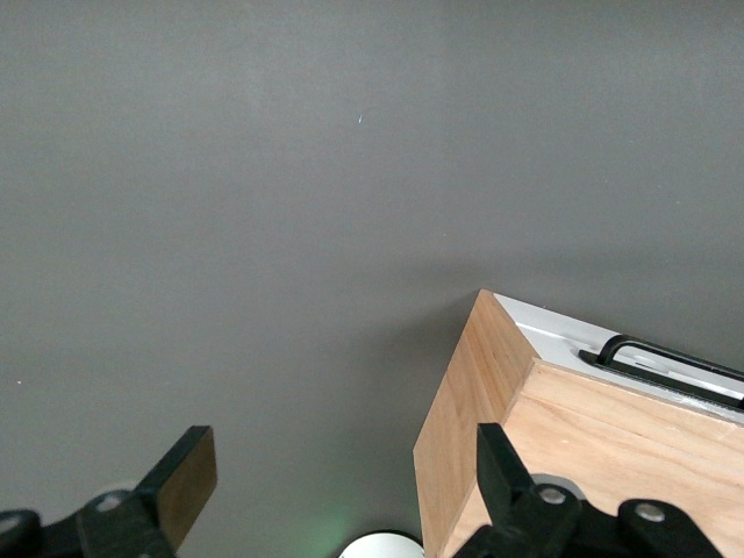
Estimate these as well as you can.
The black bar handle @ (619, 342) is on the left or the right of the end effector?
right

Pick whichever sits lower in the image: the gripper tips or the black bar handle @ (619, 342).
the gripper tips

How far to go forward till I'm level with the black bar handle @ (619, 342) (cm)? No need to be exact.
25 centimetres

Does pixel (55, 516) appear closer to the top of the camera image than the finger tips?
no

